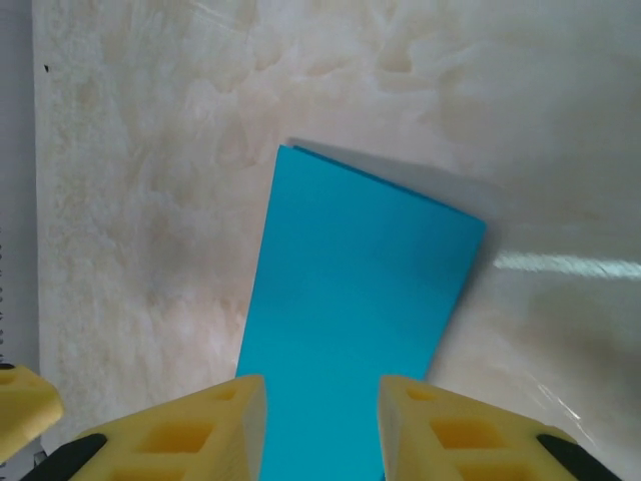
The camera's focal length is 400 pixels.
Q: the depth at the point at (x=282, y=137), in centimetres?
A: 17.5 centimetres
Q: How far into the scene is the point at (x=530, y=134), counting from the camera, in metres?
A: 0.107 metres
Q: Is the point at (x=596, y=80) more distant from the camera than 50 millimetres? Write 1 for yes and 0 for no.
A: 1
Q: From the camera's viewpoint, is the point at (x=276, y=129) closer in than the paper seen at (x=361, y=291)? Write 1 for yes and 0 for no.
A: 0
